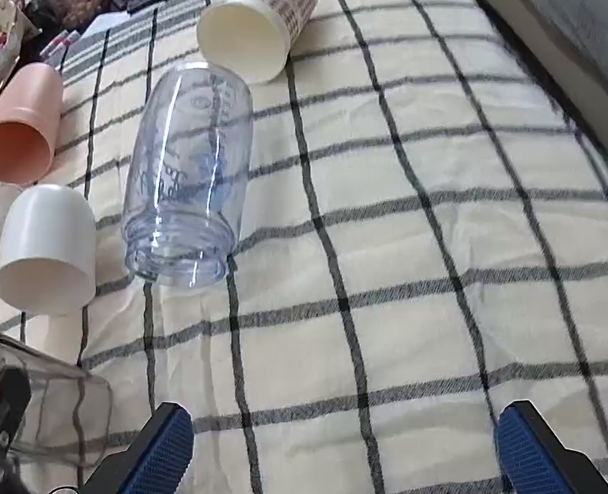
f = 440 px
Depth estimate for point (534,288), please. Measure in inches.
8.1 inches.
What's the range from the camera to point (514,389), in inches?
7.3 inches.
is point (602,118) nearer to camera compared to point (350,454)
Nope.
